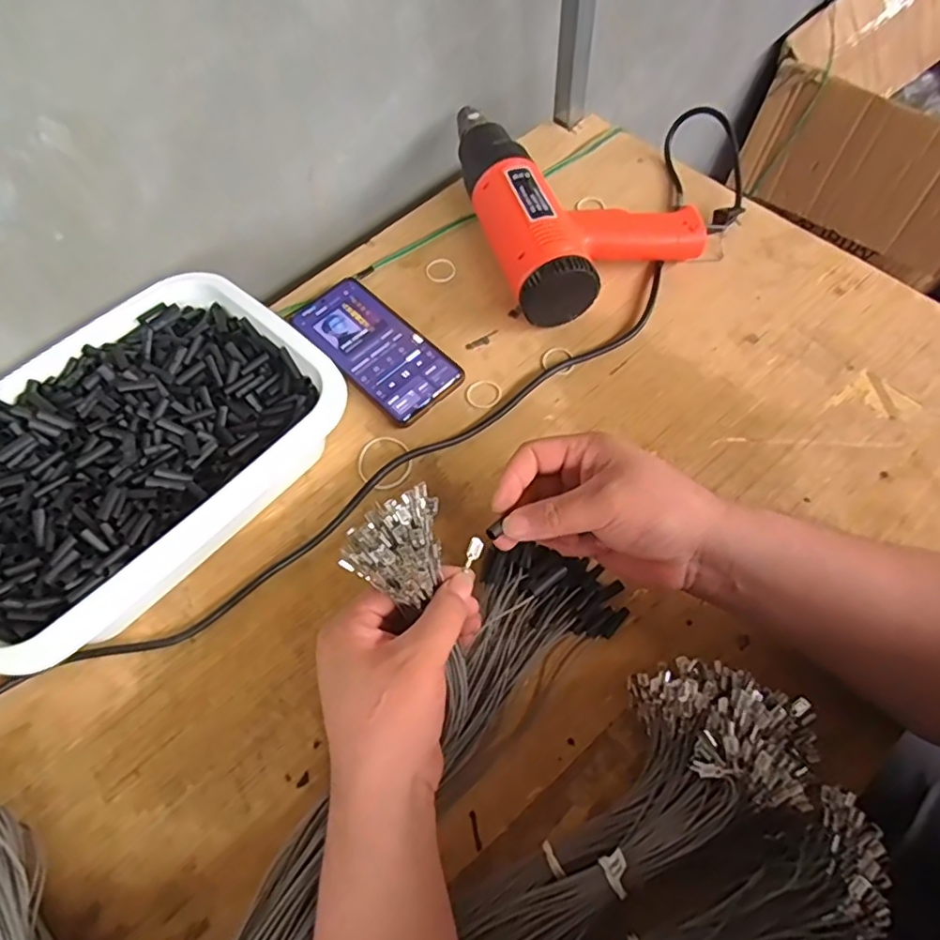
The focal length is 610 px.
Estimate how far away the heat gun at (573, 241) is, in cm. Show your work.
Edge pixels: (464, 107), (571, 321)
Physical size across the line of sight: about 23.0 cm
Size in pixels = sqrt((571 - 464)^2 + (321 - 107)^2) = 239 px
Depth = focal length * physical size / size in pixels = 610 * 23.0 / 239 = 58.7 cm
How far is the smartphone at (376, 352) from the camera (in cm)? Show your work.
Edge pixels: (321, 295), (435, 402)
Physical size across the line of sight: about 14.0 cm
Size in pixels = sqrt((435 - 321)^2 + (402 - 295)^2) = 156 px
Depth = focal length * physical size / size in pixels = 610 * 14.0 / 156 = 54.7 cm
